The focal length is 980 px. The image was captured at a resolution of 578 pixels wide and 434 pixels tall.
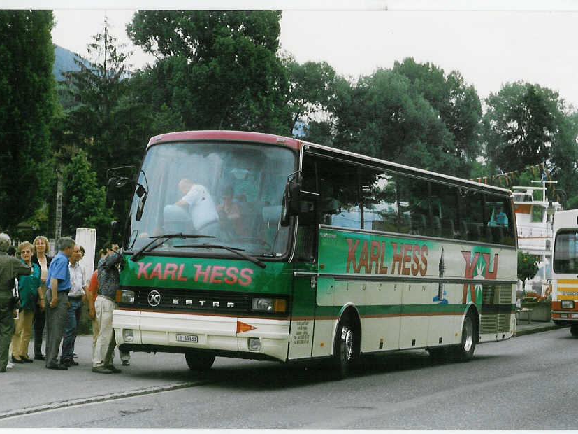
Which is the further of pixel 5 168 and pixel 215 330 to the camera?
pixel 5 168

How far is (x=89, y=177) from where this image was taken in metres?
49.1

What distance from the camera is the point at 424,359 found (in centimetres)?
1953

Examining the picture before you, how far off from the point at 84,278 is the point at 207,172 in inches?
125

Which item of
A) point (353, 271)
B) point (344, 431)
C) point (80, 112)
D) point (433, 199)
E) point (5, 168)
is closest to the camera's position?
point (344, 431)

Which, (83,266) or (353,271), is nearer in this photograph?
(353,271)

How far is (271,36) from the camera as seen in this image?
4781cm

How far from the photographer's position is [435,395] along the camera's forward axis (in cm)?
1246

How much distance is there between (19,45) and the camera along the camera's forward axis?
40.4 metres

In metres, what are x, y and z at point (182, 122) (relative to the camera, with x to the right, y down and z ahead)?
(-5.43, -4.77, 49.75)

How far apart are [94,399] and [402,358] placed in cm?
1008

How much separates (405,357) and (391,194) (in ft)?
18.1

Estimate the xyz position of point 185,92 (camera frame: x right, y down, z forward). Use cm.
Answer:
(-522, -626, 4941)

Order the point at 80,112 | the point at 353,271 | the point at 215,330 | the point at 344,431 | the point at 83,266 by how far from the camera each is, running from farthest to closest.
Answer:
1. the point at 80,112
2. the point at 83,266
3. the point at 353,271
4. the point at 215,330
5. the point at 344,431

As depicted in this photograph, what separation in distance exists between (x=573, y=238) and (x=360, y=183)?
14198 millimetres

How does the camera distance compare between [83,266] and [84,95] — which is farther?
[84,95]

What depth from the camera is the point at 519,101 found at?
53796 mm

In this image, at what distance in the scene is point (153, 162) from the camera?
13.1 meters

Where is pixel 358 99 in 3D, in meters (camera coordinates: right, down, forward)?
(4.37, -7.44, 61.93)

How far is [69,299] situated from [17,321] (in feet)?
3.56

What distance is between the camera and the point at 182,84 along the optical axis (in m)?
49.6

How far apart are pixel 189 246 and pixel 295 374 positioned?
349 centimetres

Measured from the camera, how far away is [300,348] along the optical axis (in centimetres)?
1256
